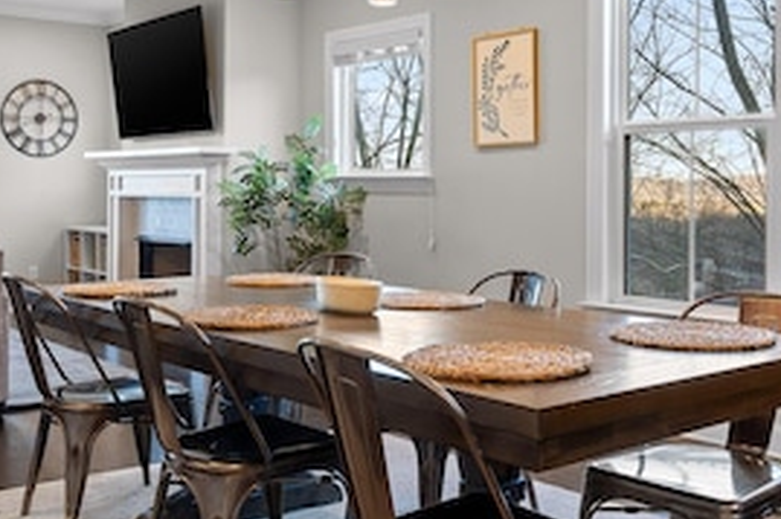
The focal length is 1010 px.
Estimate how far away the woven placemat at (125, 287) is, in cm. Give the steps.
Edges: (61, 291), (174, 287)
Actual size ~ 37.7 cm
Apparent size = sqrt((174 - 61)**2 + (291 - 287)**2) = 113 px
Distance = focal length * actual size / apparent size = 1010 * 37.7 / 113 = 337.0 cm
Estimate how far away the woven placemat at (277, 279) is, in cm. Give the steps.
Edges: (225, 279), (317, 279)
Actual size ~ 32.3 cm
Apparent size = 317 - 225 = 92 px
Distance = focal length * actual size / apparent size = 1010 * 32.3 / 92 = 354.6 cm
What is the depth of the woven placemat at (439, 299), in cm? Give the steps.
Edges: (380, 300), (485, 300)
Actual size ~ 32.2 cm
Apparent size = 485 - 380 = 105 px
Distance = focal length * actual size / apparent size = 1010 * 32.2 / 105 = 309.7 cm
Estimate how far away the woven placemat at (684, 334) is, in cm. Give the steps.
Edges: (611, 334), (778, 339)
Actual size ~ 38.7 cm
Apparent size = sqrt((778 - 611)**2 + (339 - 334)**2) = 167 px
Distance = focal length * actual size / apparent size = 1010 * 38.7 / 167 = 234.1 cm
